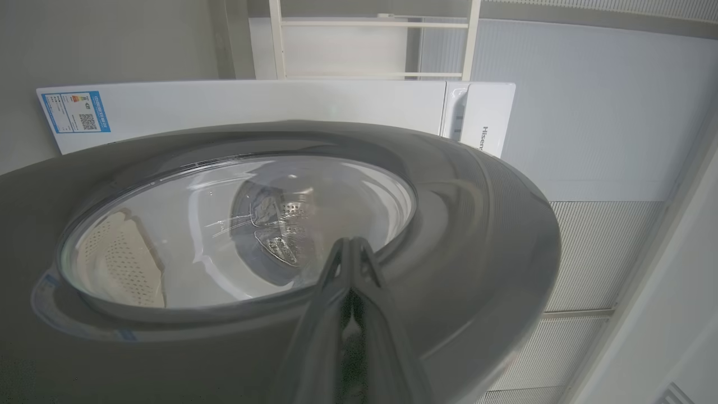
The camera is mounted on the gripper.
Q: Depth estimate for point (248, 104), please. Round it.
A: Roughly 43 centimeters from the viewpoint.
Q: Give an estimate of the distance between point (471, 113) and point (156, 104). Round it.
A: The distance is about 51 centimeters.
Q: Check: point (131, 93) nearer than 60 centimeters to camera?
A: Yes
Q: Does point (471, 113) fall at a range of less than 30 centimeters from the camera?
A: No
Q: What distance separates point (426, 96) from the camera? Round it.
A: That's 42 centimeters.
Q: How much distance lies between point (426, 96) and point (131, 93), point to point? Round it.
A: Somewhere around 47 centimeters.
